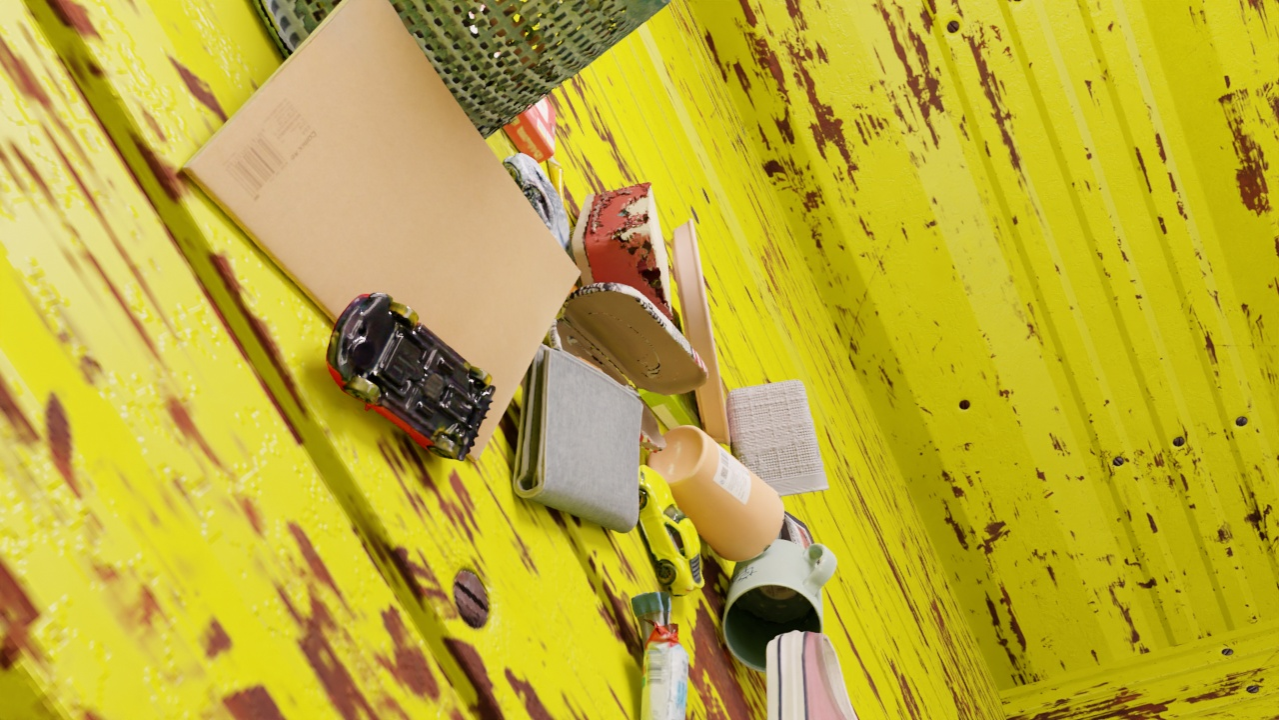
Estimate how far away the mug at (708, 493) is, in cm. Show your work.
Opposite edges: (664, 434), (772, 542)
Physical size ≈ 13.1 cm
Size in pixels = √((772 - 664)² + (542 - 434)²) = 153 px
Focal length ≈ 920 px
Depth = focal length × physical size / size in pixels = 920 × 13.1 / 153 = 78.8 cm
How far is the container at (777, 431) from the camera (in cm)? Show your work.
Opposite edges: (761, 384), (786, 495)
Physical size ≈ 11.8 cm
Size in pixels = √((786 - 761)² + (495 - 384)²) = 114 px
Depth = focal length × physical size / size in pixels = 920 × 11.8 / 114 = 95.2 cm
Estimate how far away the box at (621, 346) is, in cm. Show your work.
Opposite edges: (564, 304), (705, 383)
Physical size ≈ 12.4 cm
Size in pixels = √((705 - 564)² + (383 - 304)²) = 162 px
Depth = focal length × physical size / size in pixels = 920 × 12.4 / 162 = 70.4 cm
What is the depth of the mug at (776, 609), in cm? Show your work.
Opposite edges: (765, 550), (764, 672)
Physical size ≈ 10.6 cm
Size in pixels = √((765 - 764)² + (672 - 550)²) = 122 px
Depth = focal length × physical size / size in pixels = 920 × 10.6 / 122 = 79.9 cm
